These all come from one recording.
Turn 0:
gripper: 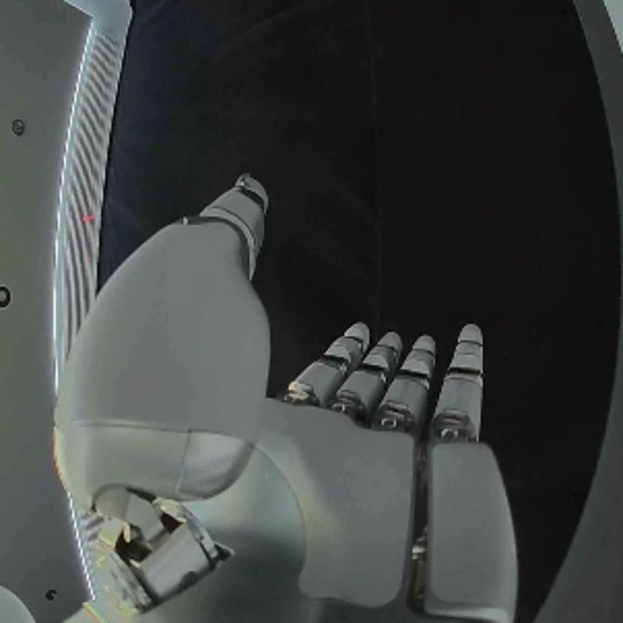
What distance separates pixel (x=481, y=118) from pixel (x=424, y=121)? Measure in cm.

Roughly 13.5 cm.

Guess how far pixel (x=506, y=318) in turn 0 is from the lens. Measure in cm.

Roughly 47.9 cm.

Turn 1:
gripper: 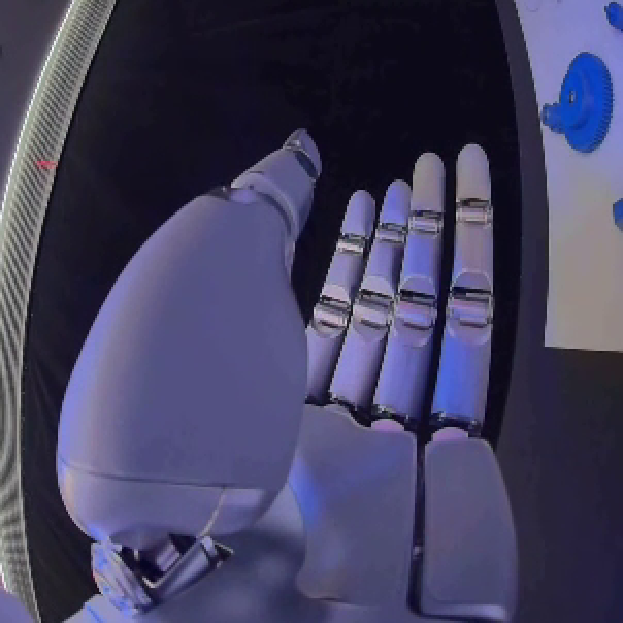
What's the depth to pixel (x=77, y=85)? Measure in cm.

Roughly 83.8 cm.

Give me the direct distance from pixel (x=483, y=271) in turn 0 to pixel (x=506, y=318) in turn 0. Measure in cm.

Roughly 9.3 cm.

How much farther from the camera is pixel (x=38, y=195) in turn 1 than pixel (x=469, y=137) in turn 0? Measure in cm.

29.4 cm.

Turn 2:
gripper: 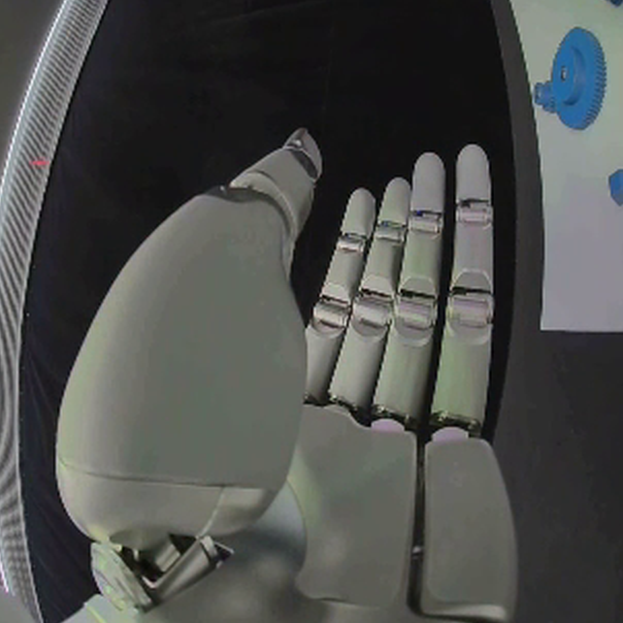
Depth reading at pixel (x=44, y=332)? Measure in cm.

Roughly 79.9 cm.

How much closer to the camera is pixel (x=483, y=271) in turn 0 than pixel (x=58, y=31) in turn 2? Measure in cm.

16.0 cm.

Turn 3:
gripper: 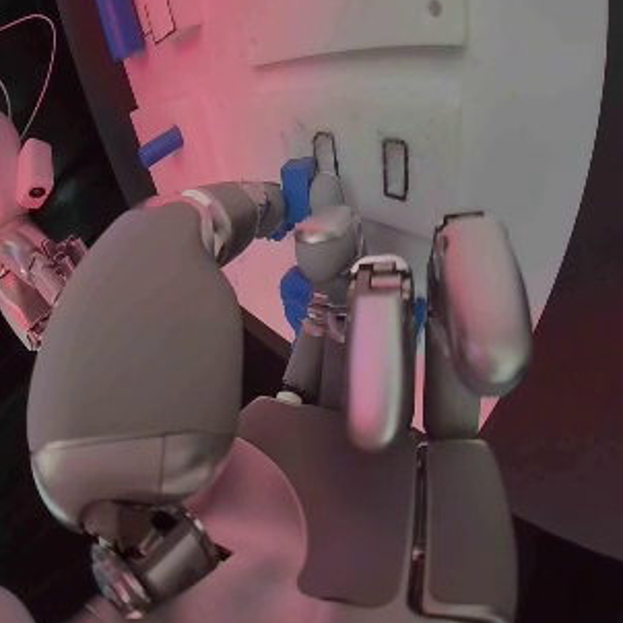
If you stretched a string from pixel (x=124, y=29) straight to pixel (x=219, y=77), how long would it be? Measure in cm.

Roughly 10.7 cm.

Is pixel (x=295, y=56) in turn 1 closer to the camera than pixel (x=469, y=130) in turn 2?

No.

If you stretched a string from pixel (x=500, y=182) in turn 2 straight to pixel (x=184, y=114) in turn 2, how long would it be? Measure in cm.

Roughly 89.5 cm.

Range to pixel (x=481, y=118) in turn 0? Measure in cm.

Roughly 49.9 cm.

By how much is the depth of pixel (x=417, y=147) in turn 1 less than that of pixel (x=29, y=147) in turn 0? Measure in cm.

13.6 cm.

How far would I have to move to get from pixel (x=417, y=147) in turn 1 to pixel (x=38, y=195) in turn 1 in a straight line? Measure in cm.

Roughly 150.8 cm.

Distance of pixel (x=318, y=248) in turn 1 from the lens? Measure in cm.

Roughly 65.4 cm.

